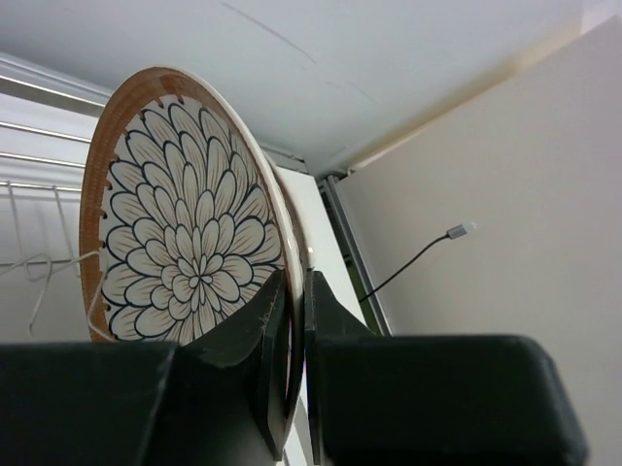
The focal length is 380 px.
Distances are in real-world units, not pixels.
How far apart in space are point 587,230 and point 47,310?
2.511 feet

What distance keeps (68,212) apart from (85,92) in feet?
0.512

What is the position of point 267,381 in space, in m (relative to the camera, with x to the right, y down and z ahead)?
(-0.009, 0.029, 0.074)

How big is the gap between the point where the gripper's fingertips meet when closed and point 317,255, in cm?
46.9

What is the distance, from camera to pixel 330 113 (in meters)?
0.678

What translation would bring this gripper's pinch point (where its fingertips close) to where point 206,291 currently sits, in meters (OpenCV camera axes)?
(-0.042, 0.008, 0.023)

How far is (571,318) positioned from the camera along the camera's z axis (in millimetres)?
658

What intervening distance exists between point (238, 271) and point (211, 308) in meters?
0.025

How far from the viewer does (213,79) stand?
50.0 cm

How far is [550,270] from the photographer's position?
0.679m

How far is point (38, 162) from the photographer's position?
12.59 inches

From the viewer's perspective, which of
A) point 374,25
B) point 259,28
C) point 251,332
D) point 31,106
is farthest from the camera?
point 374,25

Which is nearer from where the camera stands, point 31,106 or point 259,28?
point 31,106

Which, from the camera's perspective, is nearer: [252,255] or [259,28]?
[252,255]

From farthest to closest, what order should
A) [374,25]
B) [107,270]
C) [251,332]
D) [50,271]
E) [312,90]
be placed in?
[312,90] > [374,25] > [50,271] > [107,270] > [251,332]

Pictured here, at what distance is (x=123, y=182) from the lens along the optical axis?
0.663ft

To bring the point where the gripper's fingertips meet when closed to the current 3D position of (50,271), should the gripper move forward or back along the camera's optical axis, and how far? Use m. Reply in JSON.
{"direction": "forward", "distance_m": 0.134}

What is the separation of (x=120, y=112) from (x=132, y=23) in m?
0.269

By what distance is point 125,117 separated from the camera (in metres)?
0.186

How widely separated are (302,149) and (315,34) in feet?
0.960

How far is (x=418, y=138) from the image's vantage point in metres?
0.826

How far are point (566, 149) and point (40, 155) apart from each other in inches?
30.35

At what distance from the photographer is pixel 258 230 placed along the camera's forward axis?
15.3 cm

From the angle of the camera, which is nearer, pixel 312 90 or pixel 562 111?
pixel 312 90

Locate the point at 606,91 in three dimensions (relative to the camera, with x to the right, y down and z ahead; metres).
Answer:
(0.495, -0.240, 0.639)

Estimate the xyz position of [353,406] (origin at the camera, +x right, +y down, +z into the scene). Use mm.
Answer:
(3, 14, 30)

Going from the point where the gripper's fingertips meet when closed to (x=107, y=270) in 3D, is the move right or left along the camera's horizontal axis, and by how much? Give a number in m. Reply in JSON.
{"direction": "left", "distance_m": 0.109}
